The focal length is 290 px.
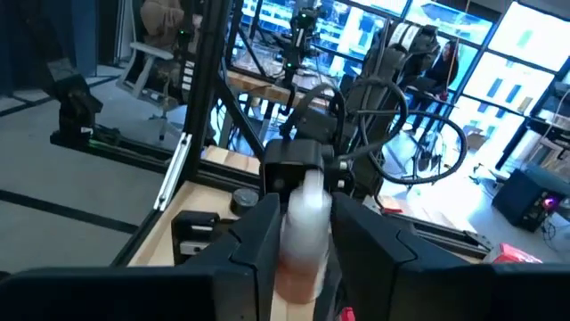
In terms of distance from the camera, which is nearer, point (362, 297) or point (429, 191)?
point (362, 297)

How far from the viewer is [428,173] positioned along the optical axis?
304.9cm

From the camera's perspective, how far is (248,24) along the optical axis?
2.240 meters

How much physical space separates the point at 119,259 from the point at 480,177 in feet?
14.083

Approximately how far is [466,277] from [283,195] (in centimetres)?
19.3

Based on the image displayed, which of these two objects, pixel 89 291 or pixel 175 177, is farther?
pixel 175 177

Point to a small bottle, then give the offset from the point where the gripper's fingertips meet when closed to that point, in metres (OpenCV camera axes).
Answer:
(302, 234), offset (-0.004, 0.006, -0.014)

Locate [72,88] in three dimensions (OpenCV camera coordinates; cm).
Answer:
(-39.5, -13.2, 53.8)

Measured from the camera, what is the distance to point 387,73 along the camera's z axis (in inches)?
13.95

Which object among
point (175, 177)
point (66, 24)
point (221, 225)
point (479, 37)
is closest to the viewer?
point (221, 225)

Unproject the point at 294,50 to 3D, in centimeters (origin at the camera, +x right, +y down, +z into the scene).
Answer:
(6.0, -60.5, 161.3)

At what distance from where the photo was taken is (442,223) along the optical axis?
28.91 inches

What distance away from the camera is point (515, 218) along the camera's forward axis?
278.5 centimetres

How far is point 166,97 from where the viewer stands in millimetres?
1652

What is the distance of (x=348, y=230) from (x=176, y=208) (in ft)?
1.620

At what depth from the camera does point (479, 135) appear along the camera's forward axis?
4072 millimetres

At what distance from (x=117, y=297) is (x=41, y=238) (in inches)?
65.09

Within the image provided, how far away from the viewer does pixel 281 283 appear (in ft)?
0.326
